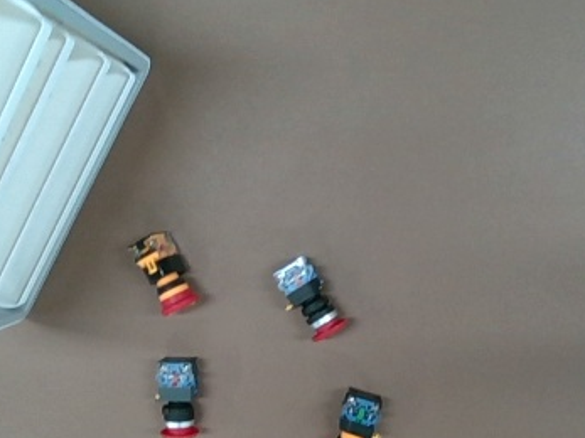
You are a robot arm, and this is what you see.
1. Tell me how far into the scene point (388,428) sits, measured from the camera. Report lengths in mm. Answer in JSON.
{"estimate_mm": 624}
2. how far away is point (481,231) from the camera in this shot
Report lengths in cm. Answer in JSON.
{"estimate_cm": 61.2}
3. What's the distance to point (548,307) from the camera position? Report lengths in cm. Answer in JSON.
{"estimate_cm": 60.9}
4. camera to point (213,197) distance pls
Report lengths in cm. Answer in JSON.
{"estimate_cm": 63.2}
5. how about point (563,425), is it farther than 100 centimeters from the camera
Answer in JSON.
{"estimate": false}
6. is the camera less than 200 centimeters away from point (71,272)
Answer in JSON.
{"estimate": true}
